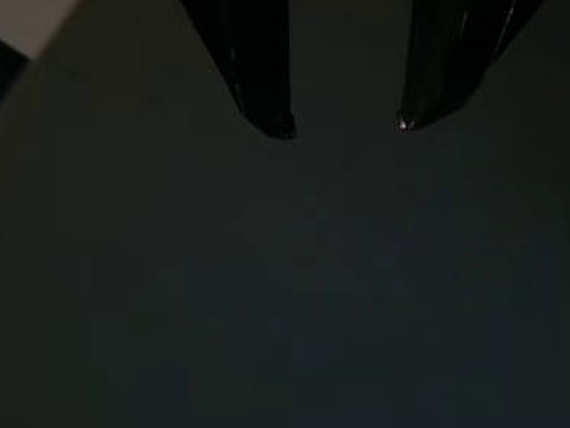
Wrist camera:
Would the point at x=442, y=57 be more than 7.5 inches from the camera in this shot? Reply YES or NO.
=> NO
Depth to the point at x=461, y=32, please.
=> Approximately 3.2 inches
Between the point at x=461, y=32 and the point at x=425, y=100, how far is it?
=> Approximately 0.7 inches
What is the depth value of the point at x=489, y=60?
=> Approximately 3.4 inches
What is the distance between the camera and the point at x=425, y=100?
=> Approximately 3.8 inches
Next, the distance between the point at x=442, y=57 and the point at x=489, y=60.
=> Approximately 0.3 inches
